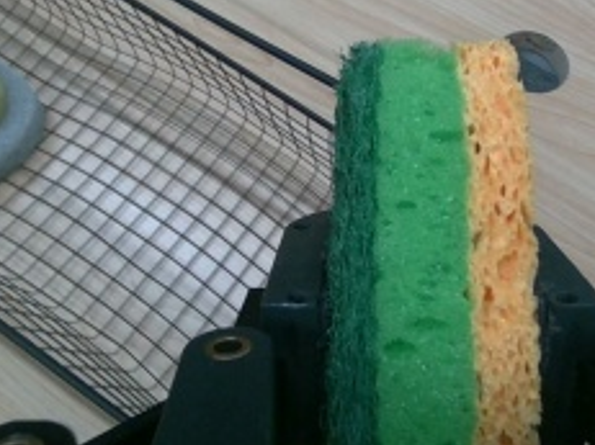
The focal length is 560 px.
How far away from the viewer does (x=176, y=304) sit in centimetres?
29.7

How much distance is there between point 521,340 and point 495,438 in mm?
12

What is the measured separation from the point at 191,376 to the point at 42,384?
9.98 inches

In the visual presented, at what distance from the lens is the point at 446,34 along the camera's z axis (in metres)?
0.358

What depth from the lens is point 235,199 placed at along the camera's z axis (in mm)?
318

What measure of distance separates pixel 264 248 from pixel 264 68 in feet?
0.389

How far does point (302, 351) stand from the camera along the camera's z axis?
77 millimetres

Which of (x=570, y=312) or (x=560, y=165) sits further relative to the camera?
(x=560, y=165)

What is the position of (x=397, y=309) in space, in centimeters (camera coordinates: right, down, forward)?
(1.2, 1.0, 6.6)

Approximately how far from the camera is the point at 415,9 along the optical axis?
36.6cm

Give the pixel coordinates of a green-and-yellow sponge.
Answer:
[434, 261]

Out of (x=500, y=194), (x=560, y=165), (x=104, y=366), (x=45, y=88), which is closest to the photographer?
(x=500, y=194)

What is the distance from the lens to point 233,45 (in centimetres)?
35.9

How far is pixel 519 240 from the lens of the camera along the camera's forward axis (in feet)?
0.220

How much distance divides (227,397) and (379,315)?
0.019 meters

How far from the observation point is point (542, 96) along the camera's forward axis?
0.338m

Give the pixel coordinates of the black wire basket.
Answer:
(137, 209)

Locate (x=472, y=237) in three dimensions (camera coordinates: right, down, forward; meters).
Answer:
(0.022, 0.002, 0.067)

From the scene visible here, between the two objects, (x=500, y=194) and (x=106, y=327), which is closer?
(x=500, y=194)
